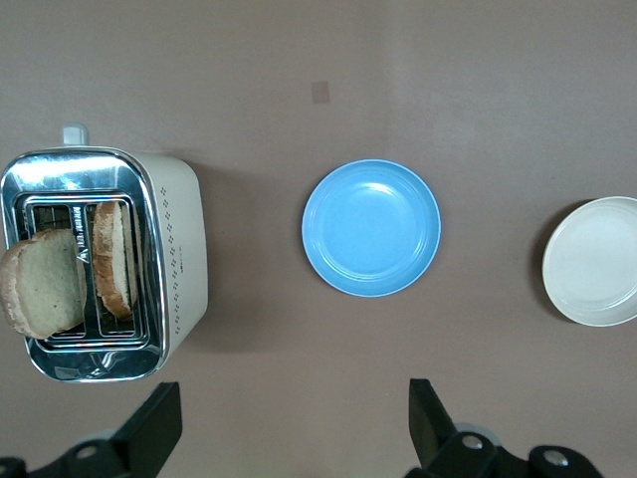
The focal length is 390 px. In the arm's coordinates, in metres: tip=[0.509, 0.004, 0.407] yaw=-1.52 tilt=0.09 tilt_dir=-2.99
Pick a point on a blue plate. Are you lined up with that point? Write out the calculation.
Blue plate: at (370, 228)
Spot straight below the gripper: (312, 237)
Error right in the image ~ 0.086 m
Error up in the image ~ 0.010 m
Image right, in the arm's axes = (cos(yaw), sin(yaw)) = (cos(-1.52), sin(-1.52)) = (0.051, -0.999)
Image up, in the arm's axes = (-sin(yaw), cos(yaw)) = (0.999, 0.051)
Move = error right * image right + error up * image up = 0.086 * (0.051, -0.999) + 0.010 * (0.999, 0.051) = (0.014, -0.085) m
Target = tip + move = (0.509, 0.004) + (0.014, -0.085) = (0.523, -0.081) m
Length of the move = sqrt(0.014**2 + (-0.085)**2) = 0.086 m
Lined up (within 0.02 m)? 0.086 >= 0.02, so no
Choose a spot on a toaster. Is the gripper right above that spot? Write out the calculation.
Toaster: at (54, 188)
Spot straight below the gripper: (312, 237)
Error right in the image ~ -0.248 m
Error up in the image ~ 0.082 m
Image right, in the arm's axes = (cos(yaw), sin(yaw)) = (cos(-1.52), sin(-1.52)) = (0.051, -0.999)
Image up, in the arm's axes = (-sin(yaw), cos(yaw)) = (0.999, 0.051)
Move = error right * image right + error up * image up = -0.248 * (0.051, -0.999) + 0.082 * (0.999, 0.051) = (0.069, 0.252) m
Target = tip + move = (0.509, 0.004) + (0.069, 0.252) = (0.578, 0.256) m
Length of the move = sqrt(0.069**2 + 0.252**2) = 0.261 m
Lined up (within 0.02 m)? 0.261 >= 0.02, so no
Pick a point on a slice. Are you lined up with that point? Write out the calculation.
Slice: at (43, 286)
Spot straight below the gripper: (312, 237)
Error right in the image ~ -0.258 m
Error up in the image ~ -0.011 m
Image right, in the arm's axes = (cos(yaw), sin(yaw)) = (cos(-1.52), sin(-1.52)) = (0.051, -0.999)
Image up, in the arm's axes = (-sin(yaw), cos(yaw)) = (0.999, 0.051)
Move = error right * image right + error up * image up = -0.258 * (0.051, -0.999) + (-0.011) * (0.999, 0.051) = (-0.024, 0.257) m
Target = tip + move = (0.509, 0.004) + (-0.024, 0.257) = (0.485, 0.261) m
Length of the move = sqrt((-0.024)**2 + 0.257**2) = 0.258 m
Lined up (within 0.02 m)? 0.258 >= 0.02, so no
